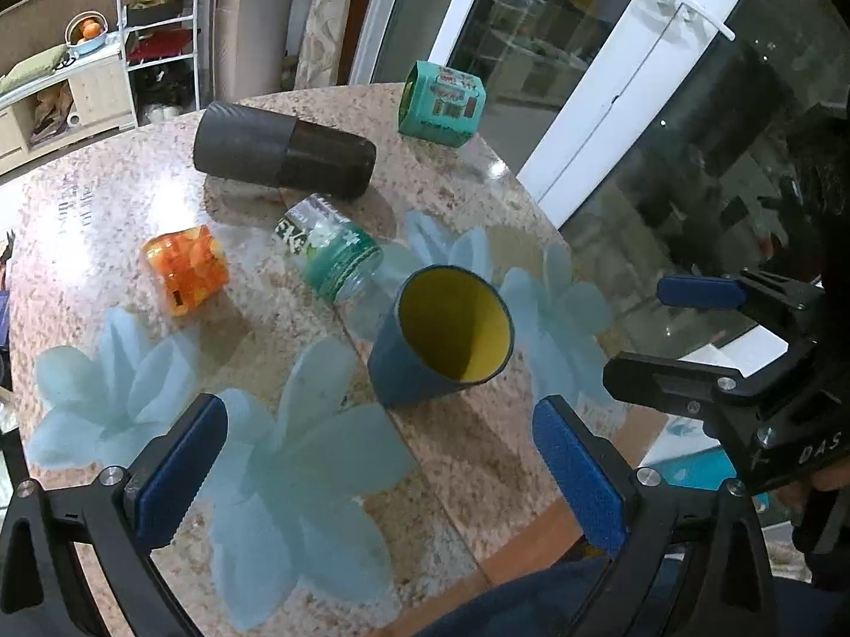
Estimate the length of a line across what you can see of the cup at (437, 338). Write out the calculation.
True size ≈ 7.5 cm
Edge pixels: (416, 271), (454, 392)
Size in the image = √((454 − 416)² + (392 − 271)²) = 127 px
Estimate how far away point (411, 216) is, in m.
0.397
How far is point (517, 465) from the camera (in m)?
0.291
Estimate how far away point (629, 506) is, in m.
0.056
